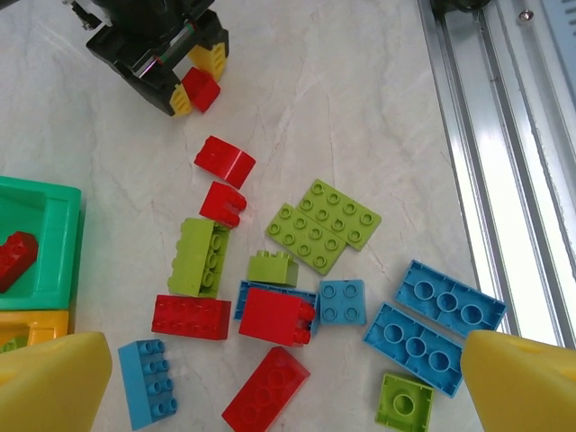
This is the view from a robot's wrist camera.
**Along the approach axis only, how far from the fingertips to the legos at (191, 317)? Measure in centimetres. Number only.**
16

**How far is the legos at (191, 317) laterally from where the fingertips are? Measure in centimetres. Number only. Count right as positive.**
-8

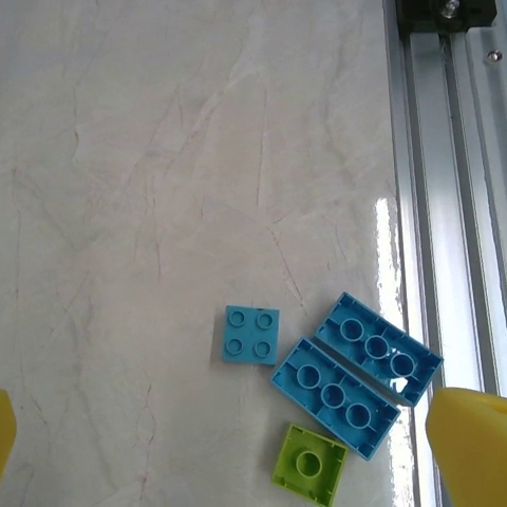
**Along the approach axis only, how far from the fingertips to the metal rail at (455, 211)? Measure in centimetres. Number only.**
19

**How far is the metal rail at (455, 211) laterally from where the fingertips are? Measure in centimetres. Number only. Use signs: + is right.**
+16

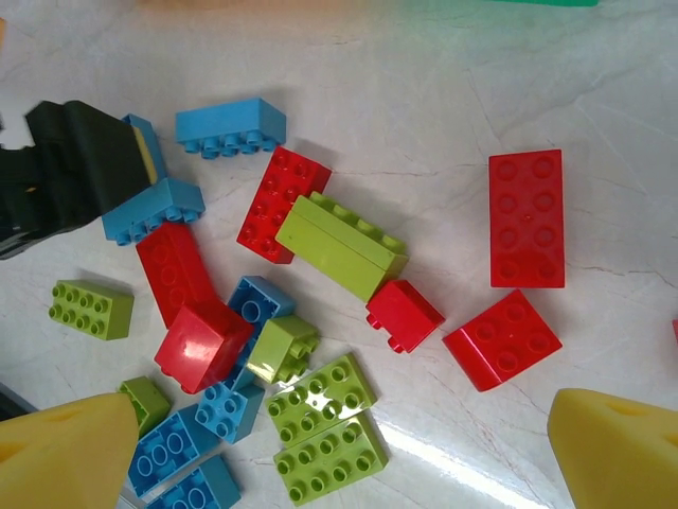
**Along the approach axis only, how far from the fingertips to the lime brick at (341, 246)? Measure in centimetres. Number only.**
13

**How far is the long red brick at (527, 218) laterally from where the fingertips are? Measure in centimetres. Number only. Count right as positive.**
+9

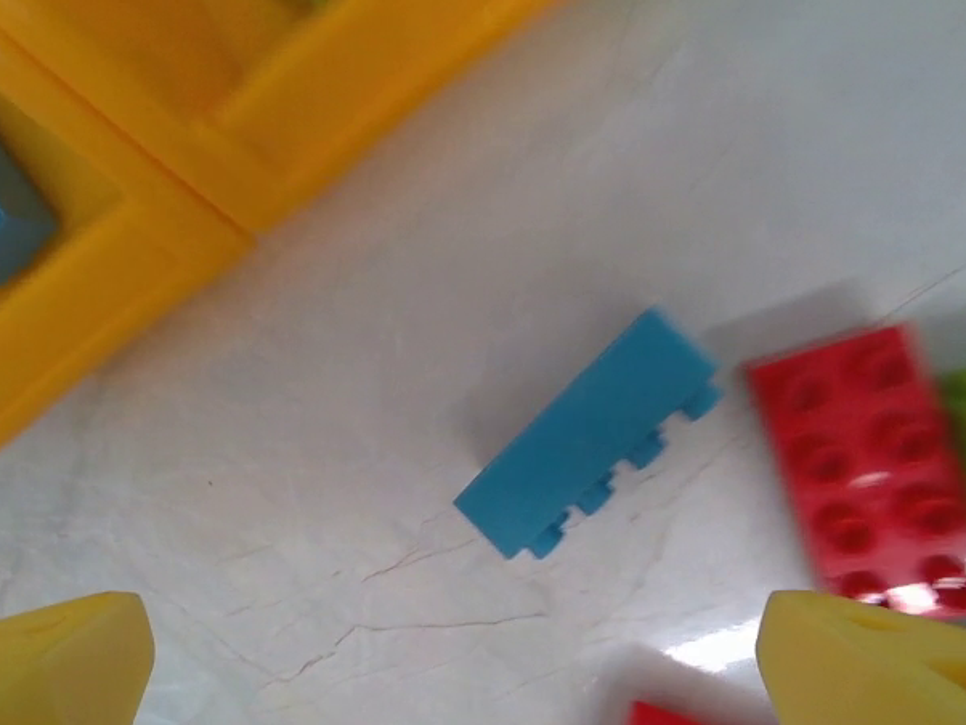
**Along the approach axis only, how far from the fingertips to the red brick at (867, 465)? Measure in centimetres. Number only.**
5

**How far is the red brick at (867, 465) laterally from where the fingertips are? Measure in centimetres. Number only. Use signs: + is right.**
+9

